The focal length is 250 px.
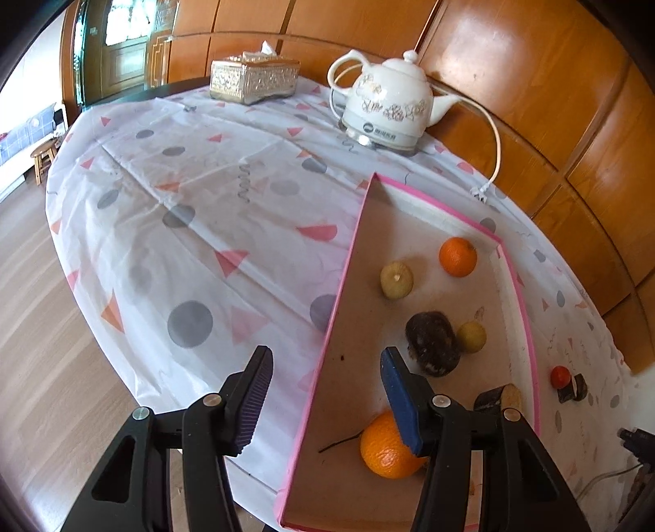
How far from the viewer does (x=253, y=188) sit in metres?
0.233

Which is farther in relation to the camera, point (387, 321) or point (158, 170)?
point (158, 170)

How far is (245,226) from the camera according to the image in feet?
0.652

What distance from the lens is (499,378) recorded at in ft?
0.575

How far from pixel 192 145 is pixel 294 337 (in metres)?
0.288

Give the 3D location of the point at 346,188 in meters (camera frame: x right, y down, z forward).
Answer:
(0.023, -0.111, 0.274)

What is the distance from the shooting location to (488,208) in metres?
0.315

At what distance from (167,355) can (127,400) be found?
0.200ft

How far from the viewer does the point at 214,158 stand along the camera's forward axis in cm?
25.1

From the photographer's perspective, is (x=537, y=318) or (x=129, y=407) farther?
(x=537, y=318)

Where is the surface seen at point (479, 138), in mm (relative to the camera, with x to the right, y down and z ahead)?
(319, -302, 383)

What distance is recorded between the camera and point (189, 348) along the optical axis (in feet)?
0.438

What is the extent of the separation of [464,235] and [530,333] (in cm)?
14.5

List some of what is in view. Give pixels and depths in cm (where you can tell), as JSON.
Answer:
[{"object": "smaller orange", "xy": [457, 257], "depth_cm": 21.0}, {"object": "dark brown fruit", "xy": [432, 342], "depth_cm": 14.3}, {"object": "white electric kettle", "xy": [387, 111], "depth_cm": 32.3}, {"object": "tissue box", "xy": [254, 80], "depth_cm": 35.4}, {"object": "pink-edged tray", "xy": [324, 356]}, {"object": "pale yellow round fruit", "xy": [396, 279], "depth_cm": 17.8}]

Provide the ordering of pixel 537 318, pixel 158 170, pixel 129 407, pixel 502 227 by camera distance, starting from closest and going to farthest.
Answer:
pixel 129 407
pixel 158 170
pixel 537 318
pixel 502 227

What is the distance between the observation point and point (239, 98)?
1.220 ft

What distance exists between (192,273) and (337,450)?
14.9 cm

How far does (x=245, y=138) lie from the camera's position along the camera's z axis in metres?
0.292
